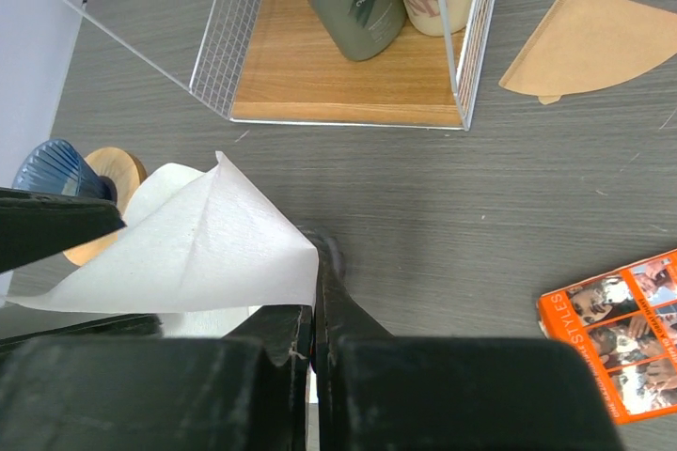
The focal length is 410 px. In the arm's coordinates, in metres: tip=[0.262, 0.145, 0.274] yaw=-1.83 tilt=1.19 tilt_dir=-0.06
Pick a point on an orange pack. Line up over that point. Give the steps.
Orange pack: at (635, 317)
Where the gripper would land: (447, 311)
Error right in the image ≈ 0.139 m
Error up in the image ≈ -0.009 m
Image right, in the arm's axes = (cos(yaw), sin(yaw)) = (cos(-1.83), sin(-1.83)) = (-0.256, -0.967)
Image up, in the arm's axes = (-sin(yaw), cos(yaw)) = (0.967, -0.256)
Move = error right × image right + error up × image up = 0.139 × (-0.256, -0.967) + (-0.009) × (0.967, -0.256) = (-0.044, -0.132) m
Target = tip + move = (0.262, 0.145) + (-0.044, -0.132) = (0.218, 0.013) m
Length of the move = √((-0.044)² + (-0.132)²) = 0.139 m
Already lined up (within 0.02 m)? 0.139 ≥ 0.02, so no
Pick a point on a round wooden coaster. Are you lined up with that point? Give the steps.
Round wooden coaster: at (117, 166)
Where the gripper would land: (447, 311)
Error right in the image ≈ -0.272 m
Error up in the image ≈ 0.135 m
Image right, in the arm's axes = (cos(yaw), sin(yaw)) = (cos(-1.83), sin(-1.83)) = (-0.256, -0.967)
Image up, in the arm's axes = (-sin(yaw), cos(yaw)) = (0.967, -0.256)
Move = error right × image right + error up × image up = -0.272 × (-0.256, -0.967) + 0.135 × (0.967, -0.256) = (0.200, 0.228) m
Target = tip + move = (0.262, 0.145) + (0.200, 0.228) = (0.462, 0.373) m
Length of the move = √(0.200² + 0.228²) = 0.303 m
Lined up (within 0.02 m)? 0.303 ≥ 0.02, so no
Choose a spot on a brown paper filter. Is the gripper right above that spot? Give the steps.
Brown paper filter: at (601, 39)
Where the gripper would land: (447, 311)
Error right in the image ≈ 0.156 m
Error up in the image ≈ 0.236 m
Image right, in the arm's axes = (cos(yaw), sin(yaw)) = (cos(-1.83), sin(-1.83)) = (-0.256, -0.967)
Image up, in the arm's axes = (-sin(yaw), cos(yaw)) = (0.967, -0.256)
Move = error right × image right + error up × image up = 0.156 × (-0.256, -0.967) + 0.236 × (0.967, -0.256) = (0.188, -0.211) m
Target = tip + move = (0.262, 0.145) + (0.188, -0.211) = (0.450, -0.066) m
Length of the move = √(0.188² + (-0.211)²) = 0.283 m
Lined up (within 0.02 m)? 0.283 ≥ 0.02, so no
